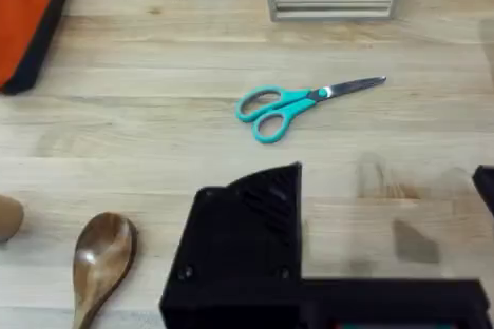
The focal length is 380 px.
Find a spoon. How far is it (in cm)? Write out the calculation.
Position in the image: (108, 238)
Edge pixels: (72, 268), (126, 274)
Size in the image = √((126 − 72)² + (274 − 268)²) = 54 px
Actual size ≈ 6.3 cm
Depth = focal length × actual size / size in the image = 380 × 6.3 / 54 = 44.3 cm
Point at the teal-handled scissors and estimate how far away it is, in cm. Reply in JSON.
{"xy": [296, 101], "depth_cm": 52.1}
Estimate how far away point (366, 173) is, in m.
0.492
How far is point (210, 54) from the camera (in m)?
0.561
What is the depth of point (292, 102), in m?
0.521
